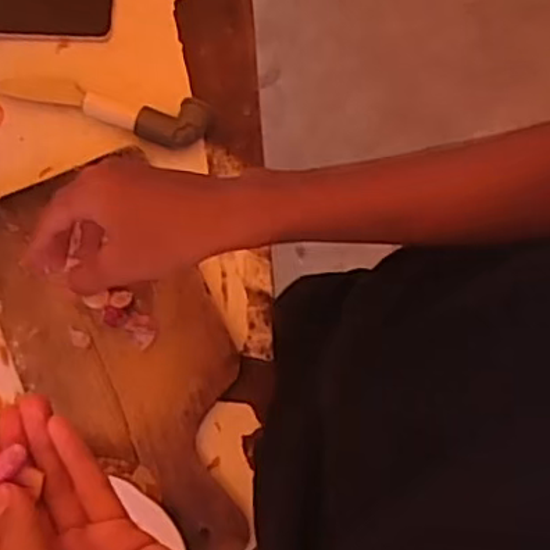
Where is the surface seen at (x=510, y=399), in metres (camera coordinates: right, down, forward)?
(0.157, 0.083, 0.531)

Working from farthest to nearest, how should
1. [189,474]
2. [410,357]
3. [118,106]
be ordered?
[118,106] → [189,474] → [410,357]

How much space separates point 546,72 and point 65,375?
1.313 metres

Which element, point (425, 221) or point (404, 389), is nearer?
point (425, 221)

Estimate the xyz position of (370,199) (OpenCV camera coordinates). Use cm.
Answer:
(5.2, -4.1, 43.1)

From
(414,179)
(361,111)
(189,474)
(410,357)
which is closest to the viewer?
(414,179)

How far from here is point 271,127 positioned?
150.5 centimetres

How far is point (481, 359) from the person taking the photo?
0.534 meters

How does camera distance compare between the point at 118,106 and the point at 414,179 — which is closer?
the point at 414,179

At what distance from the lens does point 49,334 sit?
63.0cm

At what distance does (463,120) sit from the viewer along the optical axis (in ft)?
5.255

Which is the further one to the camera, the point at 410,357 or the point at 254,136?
the point at 254,136

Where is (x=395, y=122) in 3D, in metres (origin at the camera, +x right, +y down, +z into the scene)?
(0.239, -0.303, 1.572)

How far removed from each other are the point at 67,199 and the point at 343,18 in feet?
4.176

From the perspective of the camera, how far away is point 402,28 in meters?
1.634

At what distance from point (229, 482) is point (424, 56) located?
120.2cm

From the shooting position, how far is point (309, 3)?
5.233 feet

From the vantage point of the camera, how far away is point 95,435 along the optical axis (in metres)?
0.612

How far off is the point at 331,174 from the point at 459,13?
4.485 feet

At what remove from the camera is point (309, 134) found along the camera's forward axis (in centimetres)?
153.0

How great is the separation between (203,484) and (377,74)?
116.3 cm

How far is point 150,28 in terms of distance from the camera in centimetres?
73.0

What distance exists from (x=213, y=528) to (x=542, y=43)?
1.340 meters
